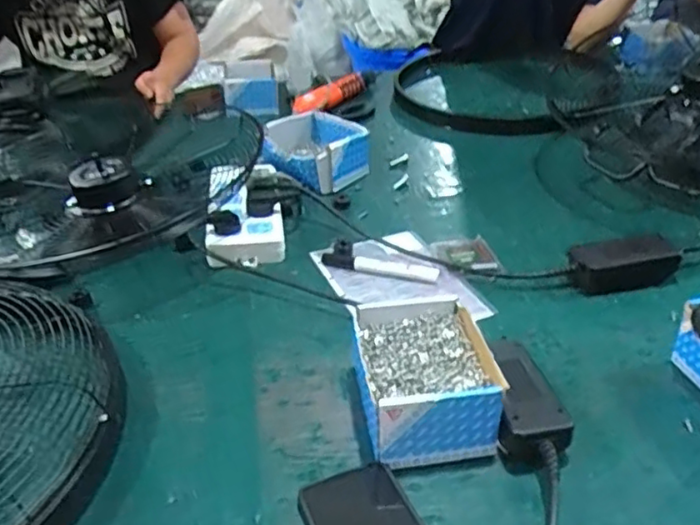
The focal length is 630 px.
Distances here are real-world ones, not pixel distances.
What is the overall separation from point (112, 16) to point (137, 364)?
1.11 meters

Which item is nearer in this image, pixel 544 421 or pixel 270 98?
pixel 544 421

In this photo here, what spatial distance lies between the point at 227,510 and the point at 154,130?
82.3cm

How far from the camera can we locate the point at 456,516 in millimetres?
479

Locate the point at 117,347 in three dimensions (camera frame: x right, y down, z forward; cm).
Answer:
(-25.4, 9.4, 69.4)

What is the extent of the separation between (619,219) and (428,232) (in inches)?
10.68

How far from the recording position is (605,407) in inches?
22.75

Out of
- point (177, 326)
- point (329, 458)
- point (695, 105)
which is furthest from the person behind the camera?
point (695, 105)

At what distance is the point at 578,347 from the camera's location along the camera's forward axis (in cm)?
65.4

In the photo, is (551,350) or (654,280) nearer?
(551,350)

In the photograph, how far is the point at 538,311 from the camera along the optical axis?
0.71m

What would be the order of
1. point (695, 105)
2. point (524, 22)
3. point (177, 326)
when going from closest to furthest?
point (177, 326) < point (695, 105) < point (524, 22)

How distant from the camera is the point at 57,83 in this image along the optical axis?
130.7cm

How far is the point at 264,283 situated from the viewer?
2.518 feet

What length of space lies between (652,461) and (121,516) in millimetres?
432

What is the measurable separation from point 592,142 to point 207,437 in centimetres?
69.6

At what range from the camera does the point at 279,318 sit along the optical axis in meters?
0.70

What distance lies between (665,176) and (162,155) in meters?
0.74

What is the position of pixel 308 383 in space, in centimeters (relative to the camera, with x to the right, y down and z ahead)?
(-4.0, 11.7, 61.1)

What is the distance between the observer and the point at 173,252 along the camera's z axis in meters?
0.82

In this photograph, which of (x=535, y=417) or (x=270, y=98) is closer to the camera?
(x=535, y=417)

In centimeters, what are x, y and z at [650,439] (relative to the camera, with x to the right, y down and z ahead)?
(25.5, 15.0, 53.7)

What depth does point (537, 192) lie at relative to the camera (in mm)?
978
